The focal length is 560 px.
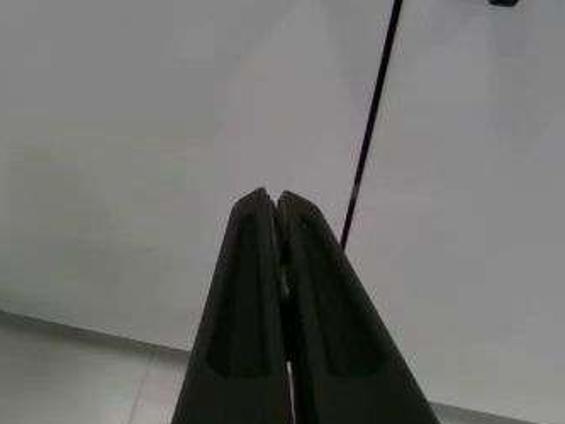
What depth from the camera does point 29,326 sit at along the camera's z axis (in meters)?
0.745

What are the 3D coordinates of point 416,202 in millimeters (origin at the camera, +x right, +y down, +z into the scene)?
(86, -6, 370)

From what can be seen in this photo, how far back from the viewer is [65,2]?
0.297 metres

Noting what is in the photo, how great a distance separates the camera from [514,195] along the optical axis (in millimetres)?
350

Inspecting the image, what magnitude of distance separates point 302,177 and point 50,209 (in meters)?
0.232

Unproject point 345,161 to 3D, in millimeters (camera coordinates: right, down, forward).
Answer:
(38, -31, 353)

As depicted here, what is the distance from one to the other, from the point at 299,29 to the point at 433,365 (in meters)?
0.372

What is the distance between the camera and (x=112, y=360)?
72.0cm

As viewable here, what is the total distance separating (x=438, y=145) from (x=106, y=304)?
0.405 m

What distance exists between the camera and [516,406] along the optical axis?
0.572 m

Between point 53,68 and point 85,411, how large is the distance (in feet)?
1.631

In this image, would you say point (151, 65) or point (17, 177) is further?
point (17, 177)

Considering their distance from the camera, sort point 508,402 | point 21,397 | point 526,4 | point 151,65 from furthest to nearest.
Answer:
point 21,397 > point 508,402 > point 151,65 > point 526,4

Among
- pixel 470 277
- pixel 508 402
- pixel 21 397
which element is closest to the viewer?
pixel 470 277

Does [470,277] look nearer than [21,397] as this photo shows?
Yes

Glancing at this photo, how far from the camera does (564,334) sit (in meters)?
0.458

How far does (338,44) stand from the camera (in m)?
0.290

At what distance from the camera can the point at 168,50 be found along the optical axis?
12.24 inches

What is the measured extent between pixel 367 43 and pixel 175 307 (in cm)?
36.0

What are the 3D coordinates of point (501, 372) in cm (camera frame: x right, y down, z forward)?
(20.1, 14.9, 52.4)

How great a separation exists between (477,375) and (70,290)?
42.2 cm

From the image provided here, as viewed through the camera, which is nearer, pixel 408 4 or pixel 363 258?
pixel 408 4

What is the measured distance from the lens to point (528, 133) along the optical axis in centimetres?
31.2
